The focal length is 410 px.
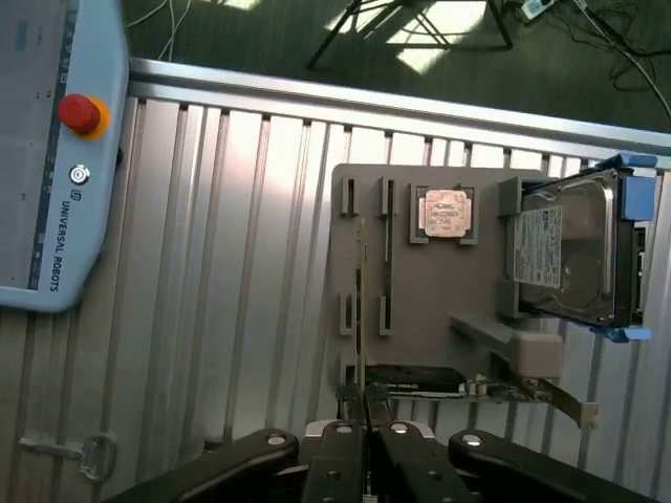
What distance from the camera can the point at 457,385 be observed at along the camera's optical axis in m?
0.331

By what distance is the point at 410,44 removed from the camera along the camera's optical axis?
125.6cm

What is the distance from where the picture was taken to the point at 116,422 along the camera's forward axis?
0.397 m

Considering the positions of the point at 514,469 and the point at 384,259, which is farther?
the point at 384,259

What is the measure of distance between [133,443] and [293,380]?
0.545ft

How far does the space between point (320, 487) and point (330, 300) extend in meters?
0.323

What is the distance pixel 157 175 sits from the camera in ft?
1.309

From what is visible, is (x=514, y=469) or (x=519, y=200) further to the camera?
(x=519, y=200)

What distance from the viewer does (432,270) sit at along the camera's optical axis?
402 millimetres

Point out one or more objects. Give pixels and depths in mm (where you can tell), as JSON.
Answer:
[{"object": "ram", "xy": [361, 305]}, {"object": "tray", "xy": [420, 292], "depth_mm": 401}]

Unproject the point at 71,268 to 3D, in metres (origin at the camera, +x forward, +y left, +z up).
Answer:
(0.358, 0.230, -0.011)

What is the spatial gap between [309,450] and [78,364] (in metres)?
0.387

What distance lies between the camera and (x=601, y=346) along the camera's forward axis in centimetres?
41.6

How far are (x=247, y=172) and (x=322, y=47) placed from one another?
97.0 cm

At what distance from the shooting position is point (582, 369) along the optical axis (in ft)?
1.363

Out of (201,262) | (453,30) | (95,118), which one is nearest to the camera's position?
(95,118)

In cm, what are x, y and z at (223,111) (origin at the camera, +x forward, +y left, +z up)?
(40.4, 10.9, 14.3)

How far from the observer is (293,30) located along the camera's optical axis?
4.072ft
